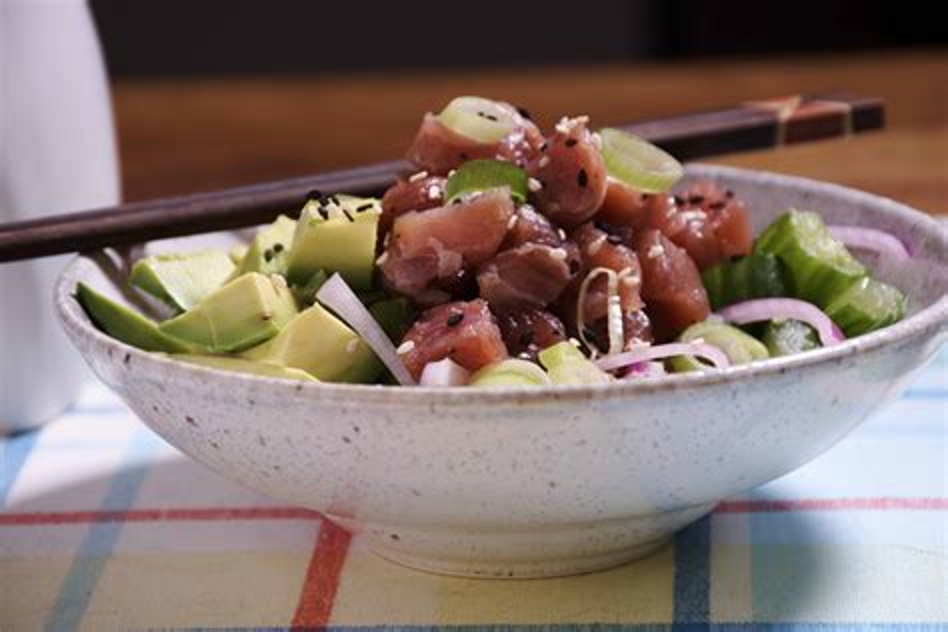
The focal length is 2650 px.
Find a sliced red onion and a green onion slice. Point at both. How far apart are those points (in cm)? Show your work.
Sliced red onion: at (665, 353), depth ≈ 54.6 cm
Green onion slice: at (487, 179), depth ≈ 55.8 cm
Gap across the image ≈ 5.2 cm
Depth gap = 55.8 - 54.6 = 1.2 cm
Total distance = √(gap across the image² + depth gap²) = √(5.2² + 1.2²) = 5.3 cm
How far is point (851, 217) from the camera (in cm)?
62.5
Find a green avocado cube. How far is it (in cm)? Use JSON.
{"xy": [321, 349], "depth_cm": 54.2}
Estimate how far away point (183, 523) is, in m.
0.582
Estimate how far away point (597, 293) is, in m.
0.556
